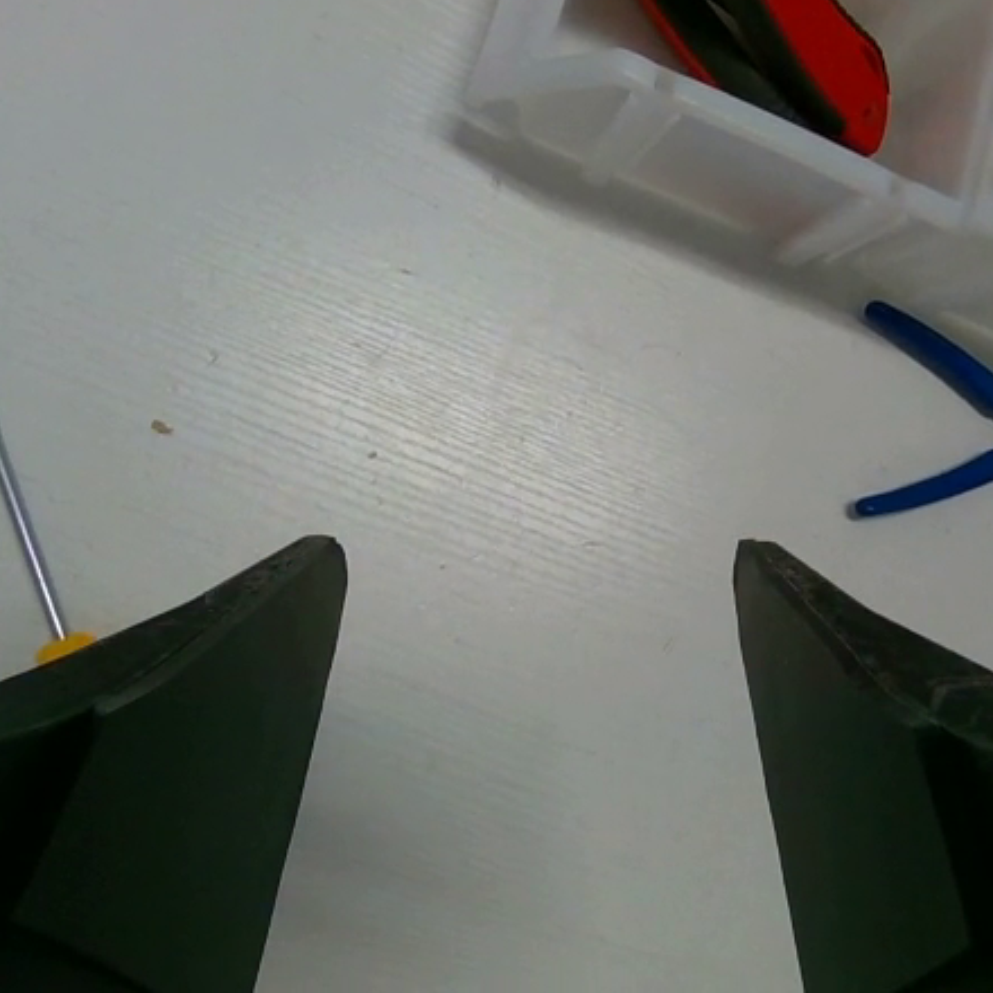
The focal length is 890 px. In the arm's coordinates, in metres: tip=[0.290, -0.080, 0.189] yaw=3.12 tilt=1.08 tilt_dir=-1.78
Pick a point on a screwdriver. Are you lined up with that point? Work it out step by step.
Screwdriver: pixel (16, 508)
Where the gripper would land if lowered straight down: (390, 583)
Error right in the image ≈ -0.120 m
Error up in the image ≈ 0.021 m
Image right, in the arm's axes = (cos(yaw), sin(yaw)) = (cos(3.12), sin(3.12)) = (-1.000, 0.022)
Image up, in the arm's axes = (-sin(yaw), cos(yaw)) = (-0.022, -1.000)
Move = error right · image right + error up · image up = -0.120 · (-1.000, 0.022) + 0.021 · (-0.022, -1.000) = (0.120, -0.024) m
Goal = tip + move = (0.290, -0.080) + (0.120, -0.024) = (0.410, -0.104) m
Length of the move = √(0.120² + (-0.024)²) = 0.122 m
Lined up (within 0.02 m)? 0.122 ≥ 0.02, so no
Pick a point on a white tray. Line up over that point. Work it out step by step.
White tray: pixel (698, 136)
Where the gripper would land if lowered straight down: (390, 583)
Error right in the image ≈ 0.087 m
Error up in the image ≈ 0.148 m
Image right, in the arm's axes = (cos(yaw), sin(yaw)) = (cos(3.12), sin(3.12)) = (-1.000, 0.022)
Image up, in the arm's axes = (-sin(yaw), cos(yaw)) = (-0.022, -1.000)
Move = error right · image right + error up · image up = 0.087 · (-1.000, 0.022) + 0.148 · (-0.022, -1.000) = (-0.090, -0.146) m
Goal = tip + move = (0.290, -0.080) + (-0.090, -0.146) = (0.200, -0.226) m
Length of the move = √((-0.090)² + (-0.146)²) = 0.172 m
Already lined up (within 0.02 m)? 0.172 ≥ 0.02, so no
